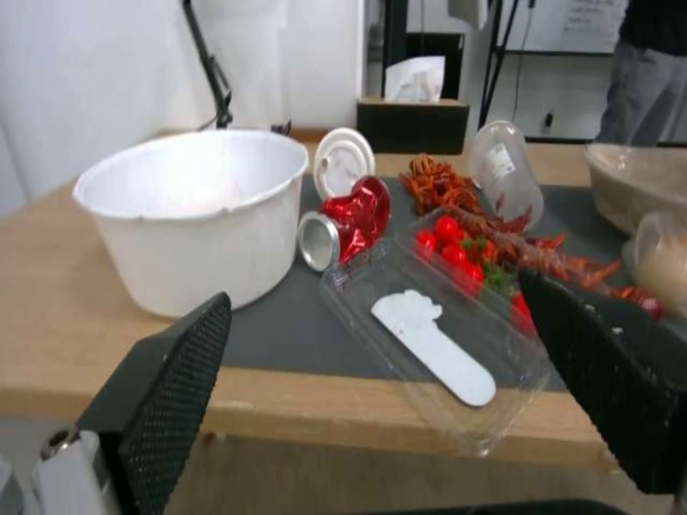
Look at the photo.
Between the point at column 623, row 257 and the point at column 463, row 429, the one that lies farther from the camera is the point at column 623, row 257.
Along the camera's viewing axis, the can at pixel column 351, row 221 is 41.9 cm out.
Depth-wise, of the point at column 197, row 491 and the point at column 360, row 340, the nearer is the point at column 360, row 340.
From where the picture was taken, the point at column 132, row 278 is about 32.2 cm away.
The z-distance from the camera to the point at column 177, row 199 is 45.1 cm.
